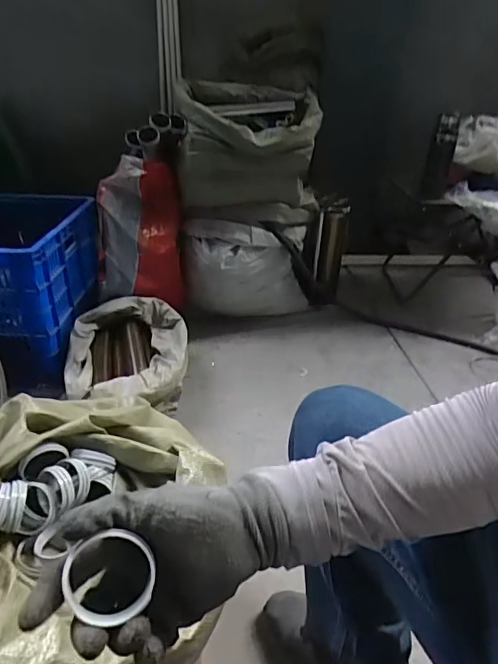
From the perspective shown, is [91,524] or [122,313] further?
[122,313]

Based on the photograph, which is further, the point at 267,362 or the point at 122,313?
the point at 267,362

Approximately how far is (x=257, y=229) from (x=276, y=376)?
1.518 feet

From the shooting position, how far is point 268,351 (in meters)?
1.490

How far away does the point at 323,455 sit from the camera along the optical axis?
15.44 inches

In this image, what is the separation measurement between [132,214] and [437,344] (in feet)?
3.491

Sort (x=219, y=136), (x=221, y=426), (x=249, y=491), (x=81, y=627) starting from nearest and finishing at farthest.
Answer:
(x=81, y=627)
(x=249, y=491)
(x=219, y=136)
(x=221, y=426)

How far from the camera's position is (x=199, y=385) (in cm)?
145.1

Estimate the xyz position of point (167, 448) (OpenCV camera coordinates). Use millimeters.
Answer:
(-111, 159, 648)

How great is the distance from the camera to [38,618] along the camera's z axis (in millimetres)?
296

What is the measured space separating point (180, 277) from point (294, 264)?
16.95 inches

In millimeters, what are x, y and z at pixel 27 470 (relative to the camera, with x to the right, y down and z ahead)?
(-277, 173, 596)

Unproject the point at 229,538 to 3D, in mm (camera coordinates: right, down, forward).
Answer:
(-14, 146, 337)

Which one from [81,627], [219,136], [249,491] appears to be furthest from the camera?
[219,136]

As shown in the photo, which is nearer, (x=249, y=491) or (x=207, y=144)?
(x=249, y=491)

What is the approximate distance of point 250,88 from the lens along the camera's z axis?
1.452 meters

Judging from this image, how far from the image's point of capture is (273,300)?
1.561 meters

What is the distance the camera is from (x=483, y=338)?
1575 mm

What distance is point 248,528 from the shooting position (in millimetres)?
344

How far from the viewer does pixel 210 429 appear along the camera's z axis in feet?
4.832

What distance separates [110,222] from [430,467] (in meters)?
1.353

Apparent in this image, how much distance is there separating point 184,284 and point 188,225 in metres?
0.189

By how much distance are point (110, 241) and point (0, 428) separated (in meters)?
0.999
